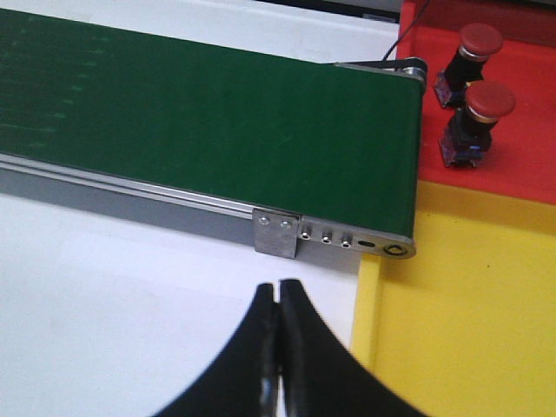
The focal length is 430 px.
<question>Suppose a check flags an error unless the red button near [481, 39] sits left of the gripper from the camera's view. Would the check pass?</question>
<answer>no</answer>
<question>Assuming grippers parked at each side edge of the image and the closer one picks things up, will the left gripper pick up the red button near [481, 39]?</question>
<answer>no</answer>
